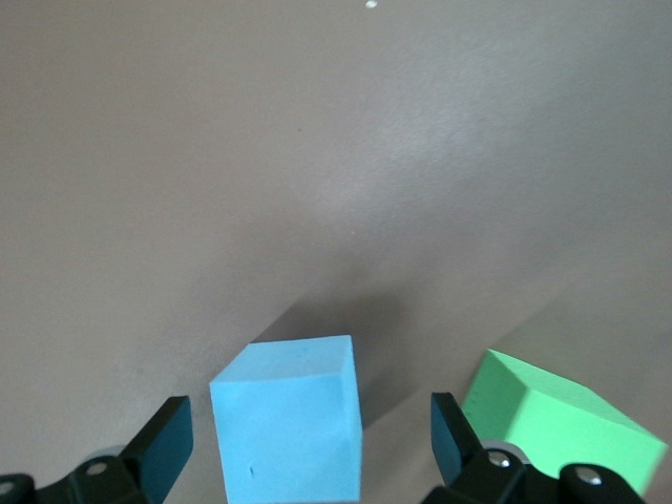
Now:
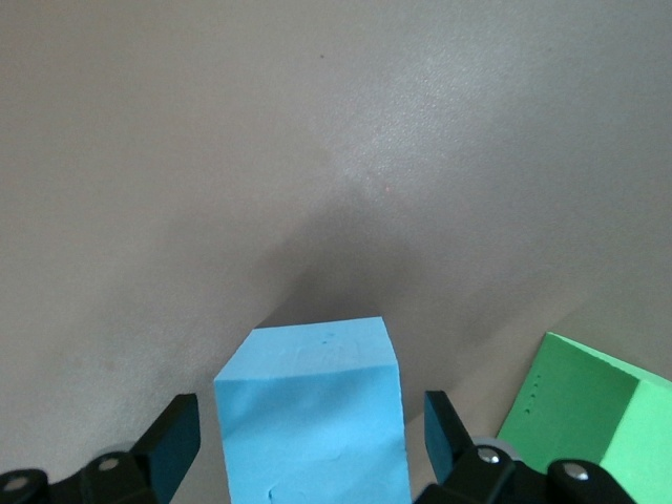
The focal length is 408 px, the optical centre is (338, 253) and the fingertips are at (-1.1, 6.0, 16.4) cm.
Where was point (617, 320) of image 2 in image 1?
[548, 339]
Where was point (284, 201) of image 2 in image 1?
[273, 242]
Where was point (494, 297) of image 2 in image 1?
[442, 320]
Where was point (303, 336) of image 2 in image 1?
[284, 350]
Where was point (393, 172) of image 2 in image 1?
[358, 219]
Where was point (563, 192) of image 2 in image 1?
[497, 234]
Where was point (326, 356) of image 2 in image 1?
[295, 367]
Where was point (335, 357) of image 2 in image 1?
[301, 368]
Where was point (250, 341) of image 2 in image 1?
[244, 353]
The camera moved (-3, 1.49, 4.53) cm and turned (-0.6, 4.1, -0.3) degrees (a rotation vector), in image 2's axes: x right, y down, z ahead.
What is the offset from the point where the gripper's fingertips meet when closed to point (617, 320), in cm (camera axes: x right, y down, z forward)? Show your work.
In image 1: (548, 339)
Lens distortion: small
Without the rotation = (548, 339) rotated by (0.6, -4.1, 0.3) degrees = (512, 333)
Shift in x = 512 - 617 = -105 px
Pixels from centre = 512 - 338 = 174 px
Depth = (focal length × move right - pixels from centre × move ahead) / shift = (408 × (-3) - 174 × 4.53) / (-105) = (-1224 - 788.22) / (-105) = -2012.22 / (-105) = 19.2 cm
Right of the camera ≈ 13.4 cm
Down from the camera ≈ 3.2 cm
From the fingertips = (right, down, depth) - fingertips = (13.4, 3.2, 19.2) - (-1.1, 6.0, 16.4) = (14.5, -2.8, 2.8) cm
Is that point where the fingertips would close? no
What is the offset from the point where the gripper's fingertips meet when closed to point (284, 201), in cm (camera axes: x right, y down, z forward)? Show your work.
In image 1: (273, 242)
Lens distortion: small
Without the rotation = (273, 242) rotated by (0.6, -4.1, 0.3) degrees = (243, 237)
Shift in x = 243 - 284 = -41 px
Pixels from centre = 243 - 338 = -95 px
Depth = (focal length × move right - pixels from centre × move ahead) / shift = (408 × (-3) - (-95) × 4.53) / (-41) = (-1224 - (-430.35)) / (-41) = -793.65 / (-41) = 19.4 cm
Right of the camera = (x - centre x) × depth / focal length = (284 - 338) × 19.4 / 408 = -2.6 cm
Down from the camera = (y - centre y) × depth / focal length = (201 - 253) × 19.4 / 408 = -2.5 cm
From the fingertips = (right, down, depth) - fingertips = (-2.6, -2.5, 19.4) - (-1.1, 6.0, 16.4) = (-1.5, -8.5, 3.0) cm
Is that point where the fingertips would close? no
